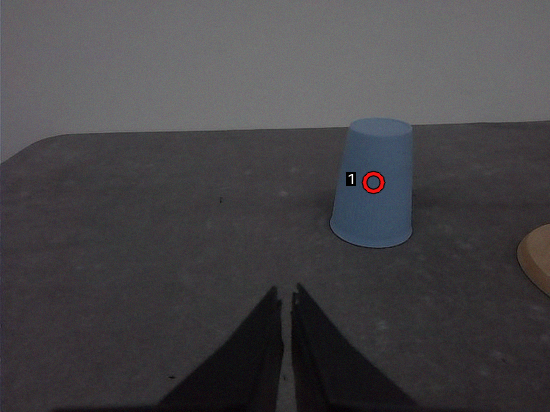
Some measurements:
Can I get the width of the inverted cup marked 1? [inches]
2.8 in

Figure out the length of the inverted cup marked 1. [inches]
5.0 in

